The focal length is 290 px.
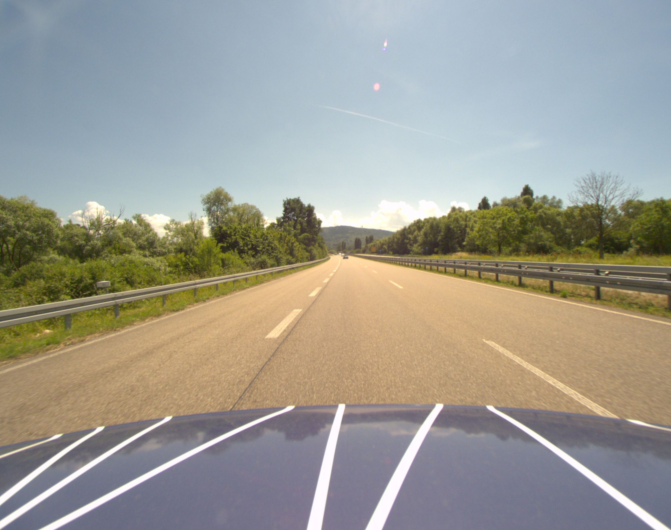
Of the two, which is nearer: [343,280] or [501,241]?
[343,280]

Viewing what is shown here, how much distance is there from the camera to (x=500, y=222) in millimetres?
52574

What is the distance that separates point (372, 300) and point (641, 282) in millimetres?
7039

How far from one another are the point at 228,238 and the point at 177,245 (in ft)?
110

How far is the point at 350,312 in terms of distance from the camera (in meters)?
8.40

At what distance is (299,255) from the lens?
41.9 metres

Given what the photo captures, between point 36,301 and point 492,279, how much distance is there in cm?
1815

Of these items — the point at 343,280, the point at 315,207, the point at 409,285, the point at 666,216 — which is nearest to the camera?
the point at 409,285

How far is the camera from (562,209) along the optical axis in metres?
77.5

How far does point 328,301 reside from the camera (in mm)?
10670

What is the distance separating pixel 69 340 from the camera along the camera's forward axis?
6151mm

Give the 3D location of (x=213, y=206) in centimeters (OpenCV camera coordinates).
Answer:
(-2830, -1363, 6763)

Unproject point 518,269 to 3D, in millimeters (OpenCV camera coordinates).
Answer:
(8105, 187, 12573)

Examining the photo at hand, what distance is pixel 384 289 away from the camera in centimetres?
1290

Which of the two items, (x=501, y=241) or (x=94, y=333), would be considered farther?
(x=501, y=241)

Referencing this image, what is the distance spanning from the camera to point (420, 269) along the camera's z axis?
26020 millimetres

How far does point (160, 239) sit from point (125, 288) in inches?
1592

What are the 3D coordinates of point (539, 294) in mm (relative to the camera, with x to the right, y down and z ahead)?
(7108, 1029, 9869)

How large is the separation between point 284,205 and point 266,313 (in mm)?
52042

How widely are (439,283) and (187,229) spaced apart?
55348 millimetres

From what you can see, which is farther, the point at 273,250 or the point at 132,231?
the point at 132,231

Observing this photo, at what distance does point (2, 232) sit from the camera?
130 feet

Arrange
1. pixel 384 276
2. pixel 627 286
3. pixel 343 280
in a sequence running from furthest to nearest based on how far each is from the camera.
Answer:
pixel 384 276, pixel 343 280, pixel 627 286
